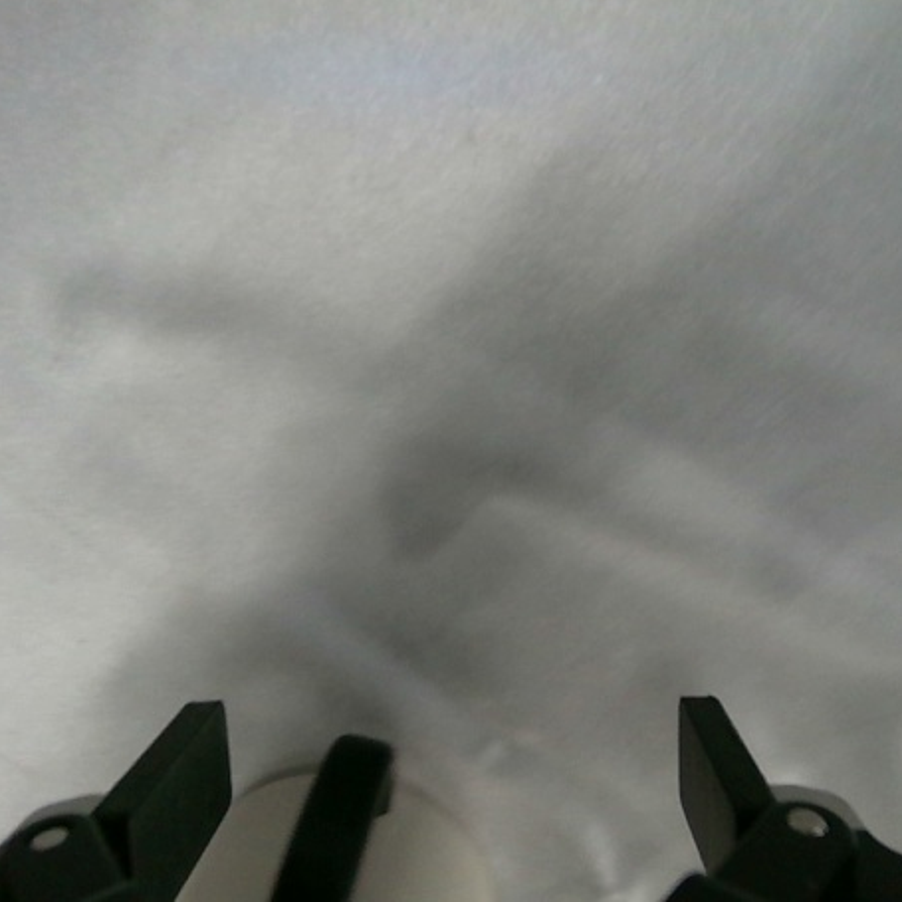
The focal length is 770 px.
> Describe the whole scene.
A pale grey or white surface that looks like cloth fills most of the view, with soft shadows and creases across it. Dark gripper jaws show at the bottom left and bottom right. Between them, near the bottom left, a black bar-shaped piece sits in front of a rounded cream-coloured object.
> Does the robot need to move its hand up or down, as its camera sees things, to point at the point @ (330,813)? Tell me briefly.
Down from the camera's view.
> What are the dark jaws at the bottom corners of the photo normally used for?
Gripping and holding objects
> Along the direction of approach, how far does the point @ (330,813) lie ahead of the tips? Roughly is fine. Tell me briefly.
The point @ (330,813): 37 mm.
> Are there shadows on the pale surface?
Yes, soft grey ones
